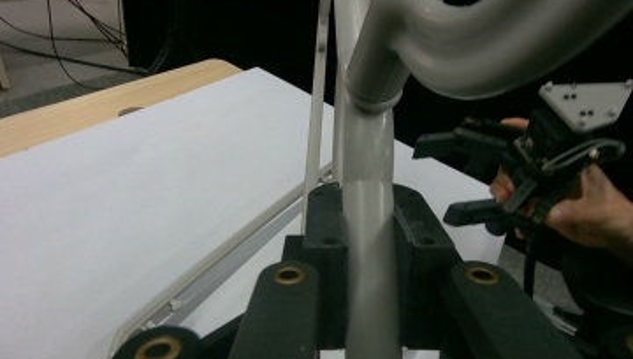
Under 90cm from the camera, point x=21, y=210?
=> yes
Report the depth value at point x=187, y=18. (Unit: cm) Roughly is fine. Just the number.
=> 137
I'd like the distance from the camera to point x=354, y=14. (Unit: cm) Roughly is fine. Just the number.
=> 13
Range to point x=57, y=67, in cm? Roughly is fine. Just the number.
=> 163
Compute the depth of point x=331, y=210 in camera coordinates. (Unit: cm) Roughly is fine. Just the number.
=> 9
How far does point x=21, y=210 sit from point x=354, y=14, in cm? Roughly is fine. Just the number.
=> 38
